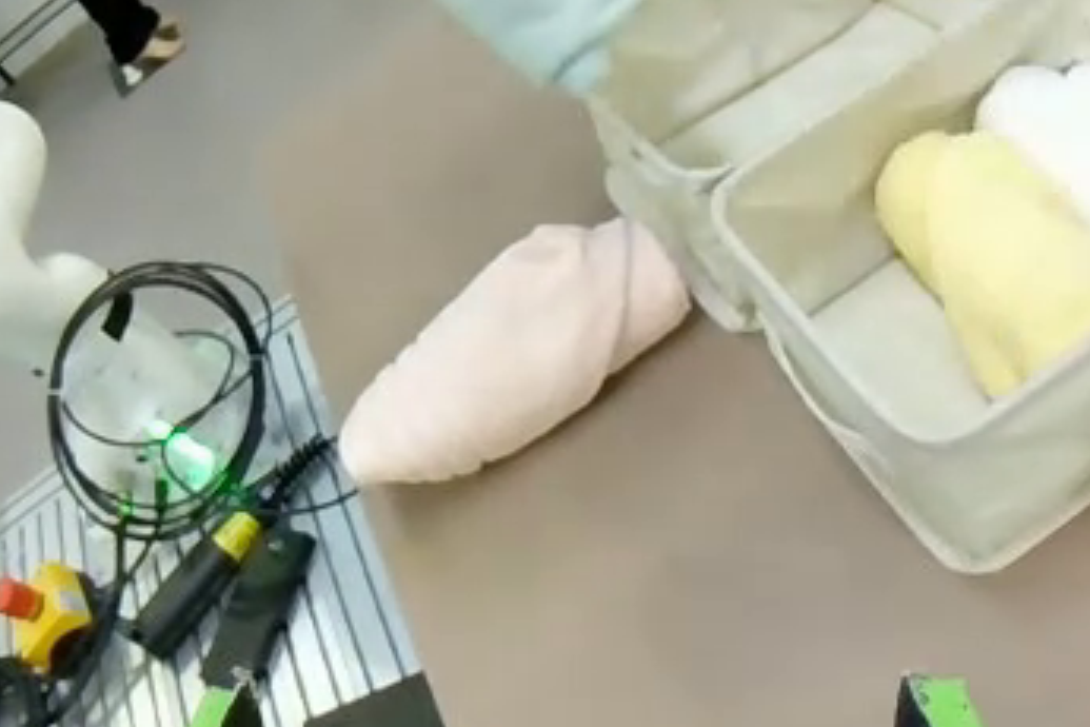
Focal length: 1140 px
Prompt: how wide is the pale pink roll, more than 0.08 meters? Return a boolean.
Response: true

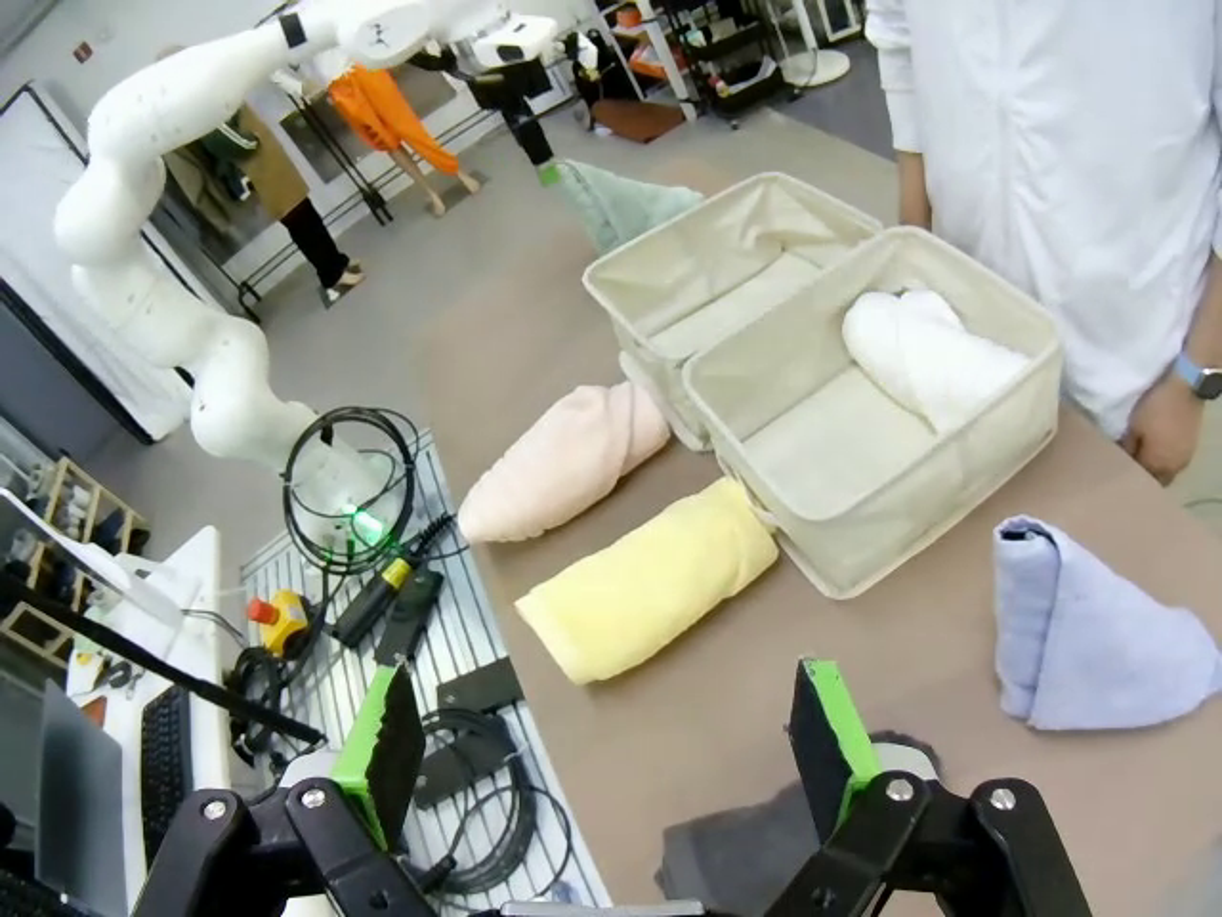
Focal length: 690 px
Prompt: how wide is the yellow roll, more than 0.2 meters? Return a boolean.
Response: false

